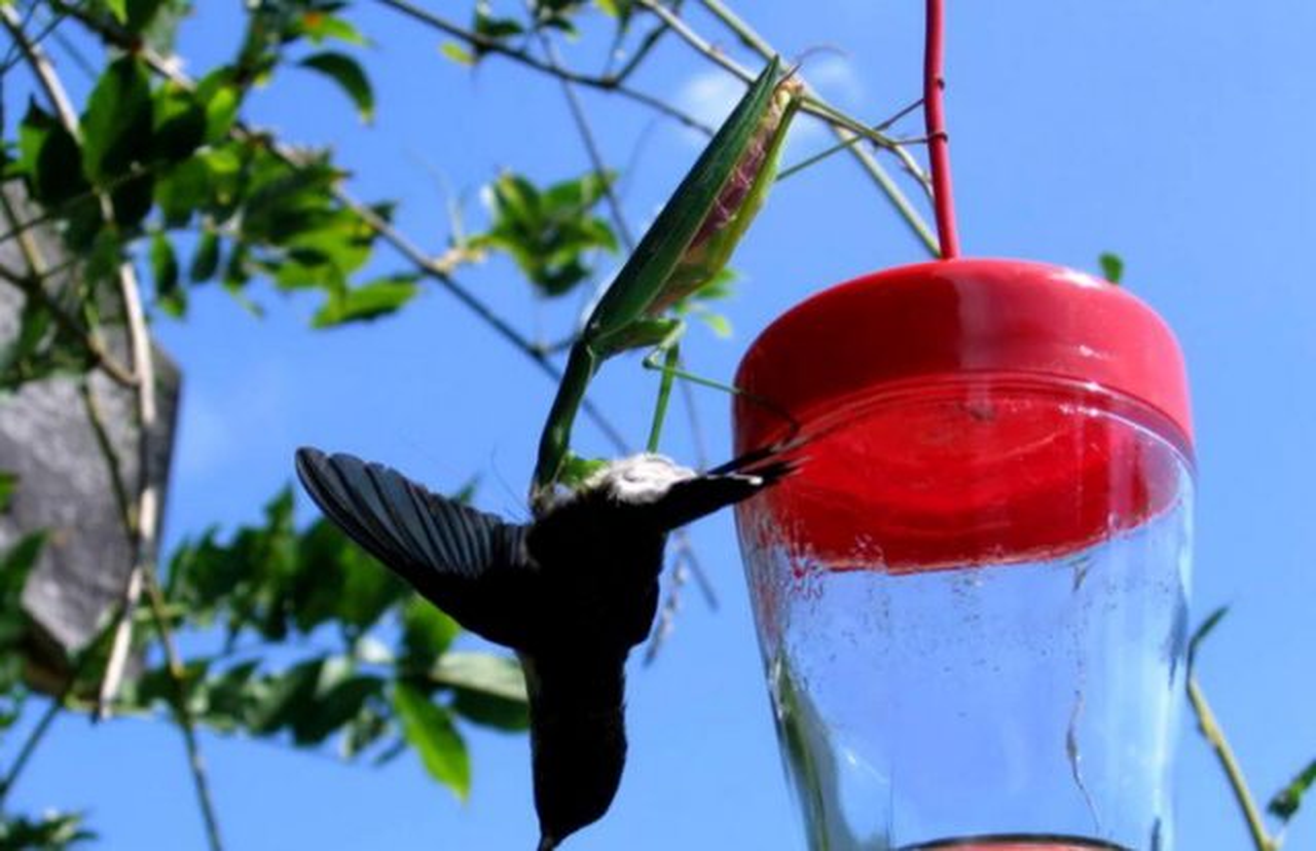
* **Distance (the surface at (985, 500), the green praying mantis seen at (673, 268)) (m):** 0.078
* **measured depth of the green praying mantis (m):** 0.429
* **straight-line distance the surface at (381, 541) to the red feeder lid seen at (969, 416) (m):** 0.105
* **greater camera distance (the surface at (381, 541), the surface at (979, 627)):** surface at (979, 627)
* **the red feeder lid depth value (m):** 0.459
